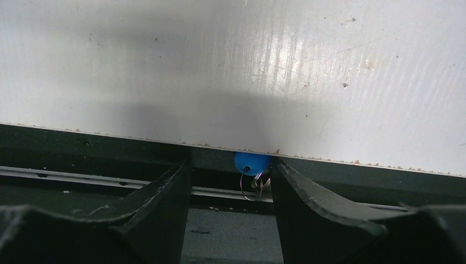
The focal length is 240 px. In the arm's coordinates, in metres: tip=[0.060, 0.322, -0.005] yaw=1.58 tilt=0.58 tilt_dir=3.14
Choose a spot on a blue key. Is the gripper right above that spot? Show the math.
Blue key: pixel (252, 163)
Where the gripper would land: (231, 162)
Gap right in the picture ≈ 0.012 m
Gap up in the picture ≈ 0.007 m
Picture right, in the arm's axes = (cos(yaw), sin(yaw)) = (cos(1.58), sin(1.58)) = (-0.009, 1.000)
Picture up, in the arm's axes = (-sin(yaw), cos(yaw)) = (-1.000, -0.009)
Move = gap right · picture right + gap up · picture up = 0.012 · (-0.009, 1.000) + 0.007 · (-1.000, -0.009) = (-0.007, 0.012) m
New position = tip + move = (0.060, 0.322) + (-0.007, 0.012) = (0.053, 0.334) m
Length of the move = √((-0.007)² + 0.012²) = 0.014 m
Lined up (within 0.02 m)? 0.014 < 0.02, so yes
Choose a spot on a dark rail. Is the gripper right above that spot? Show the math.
Dark rail: pixel (110, 159)
Where the gripper would land: (231, 162)
Gap right in the picture ≈ -0.075 m
Gap up in the picture ≈ 0.003 m
Picture right, in the arm's axes = (cos(yaw), sin(yaw)) = (cos(1.58), sin(1.58)) = (-0.009, 1.000)
Picture up, in the arm's axes = (-sin(yaw), cos(yaw)) = (-1.000, -0.009)
Move = gap right · picture right + gap up · picture up = -0.075 · (-0.009, 1.000) + 0.003 · (-1.000, -0.009) = (-0.002, -0.075) m
New position = tip + move = (0.060, 0.322) + (-0.002, -0.075) = (0.058, 0.247) m
Length of the move = √((-0.002)² + (-0.075)²) = 0.075 m
Lined up (within 0.02 m)? 0.075 ≥ 0.02, so no
